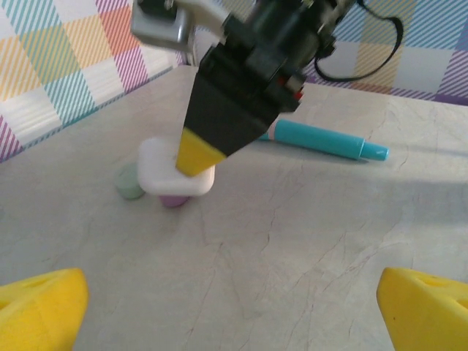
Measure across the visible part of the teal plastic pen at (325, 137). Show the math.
Real size ≈ 3.4 cm
Edge pixels: (323, 152), (327, 130)
Apparent size = sqrt((327 - 323)^2 + (152 - 130)^2) = 22 px
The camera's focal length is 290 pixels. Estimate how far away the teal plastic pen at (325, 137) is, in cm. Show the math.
Depth = focal length * real size / apparent size = 290 * 3.4 / 22 = 44.8 cm
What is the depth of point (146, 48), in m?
0.734
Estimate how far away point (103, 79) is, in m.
0.649
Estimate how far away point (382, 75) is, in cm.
64.3
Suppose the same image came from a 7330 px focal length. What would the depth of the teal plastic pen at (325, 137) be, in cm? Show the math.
Depth = focal length * real size / apparent size = 7330 * 3.4 / 22 = 1132.8 cm
